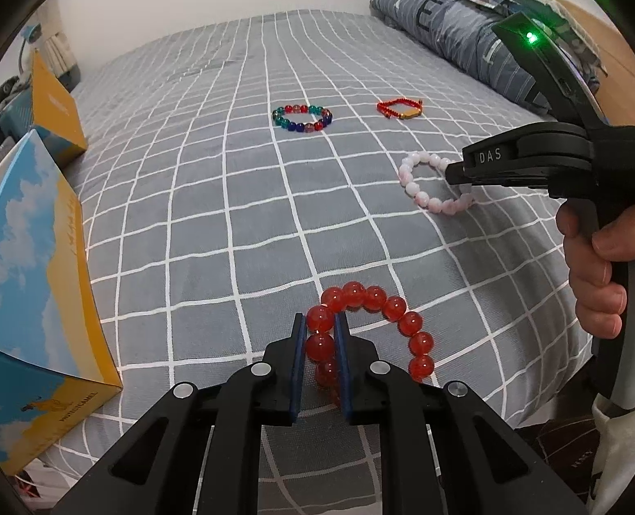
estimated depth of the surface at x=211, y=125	0.247 m
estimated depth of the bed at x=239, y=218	0.174 m
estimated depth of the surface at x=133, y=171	0.205 m
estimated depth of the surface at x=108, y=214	0.176 m
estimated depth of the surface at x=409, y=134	0.241 m
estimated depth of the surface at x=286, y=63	0.407 m
